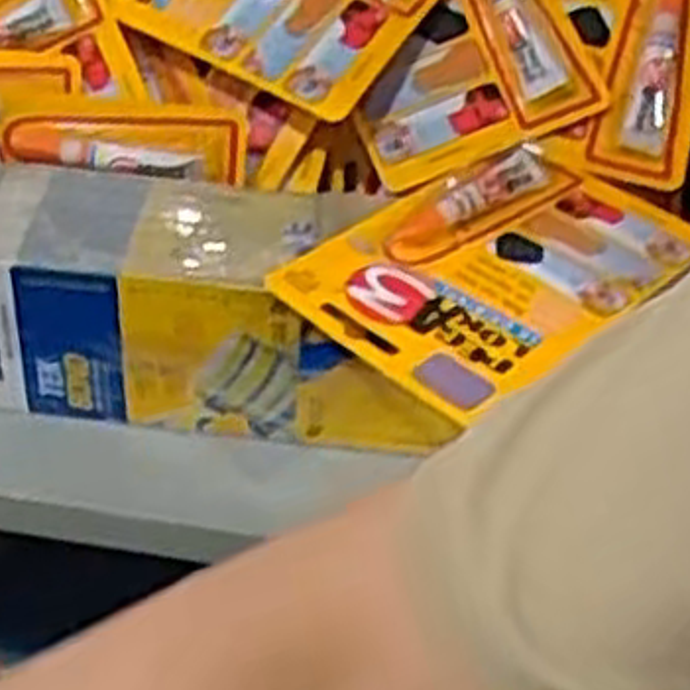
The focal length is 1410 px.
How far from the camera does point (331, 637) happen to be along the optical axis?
0.355 metres

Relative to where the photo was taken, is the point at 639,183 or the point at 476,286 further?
the point at 639,183

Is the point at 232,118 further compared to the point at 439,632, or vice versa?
the point at 232,118

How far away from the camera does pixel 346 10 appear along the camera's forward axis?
25.77 inches

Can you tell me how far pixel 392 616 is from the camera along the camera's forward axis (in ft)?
1.159

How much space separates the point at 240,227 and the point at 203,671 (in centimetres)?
28.0

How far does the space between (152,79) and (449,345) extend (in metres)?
0.222

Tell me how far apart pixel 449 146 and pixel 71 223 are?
178 mm

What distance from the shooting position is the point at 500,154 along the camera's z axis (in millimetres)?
642

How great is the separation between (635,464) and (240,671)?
4.48 inches

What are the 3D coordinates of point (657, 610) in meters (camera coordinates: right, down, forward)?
(0.064, 0.054, 0.301)

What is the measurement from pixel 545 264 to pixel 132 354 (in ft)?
0.589

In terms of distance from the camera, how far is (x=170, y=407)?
24.72 inches

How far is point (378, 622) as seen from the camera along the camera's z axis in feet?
1.161

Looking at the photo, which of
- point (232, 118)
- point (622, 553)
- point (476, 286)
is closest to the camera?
point (622, 553)

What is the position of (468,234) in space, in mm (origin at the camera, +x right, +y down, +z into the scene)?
(53, -47, 605)

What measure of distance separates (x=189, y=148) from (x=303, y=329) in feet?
0.382

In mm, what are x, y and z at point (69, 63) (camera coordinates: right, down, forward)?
(-132, -134, 660)

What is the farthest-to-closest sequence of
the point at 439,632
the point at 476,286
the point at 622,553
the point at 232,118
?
1. the point at 232,118
2. the point at 476,286
3. the point at 439,632
4. the point at 622,553

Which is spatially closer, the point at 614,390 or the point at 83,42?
the point at 614,390

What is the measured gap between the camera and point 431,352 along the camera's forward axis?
0.546 metres

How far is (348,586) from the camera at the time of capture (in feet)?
1.171

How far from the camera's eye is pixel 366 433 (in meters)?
0.622
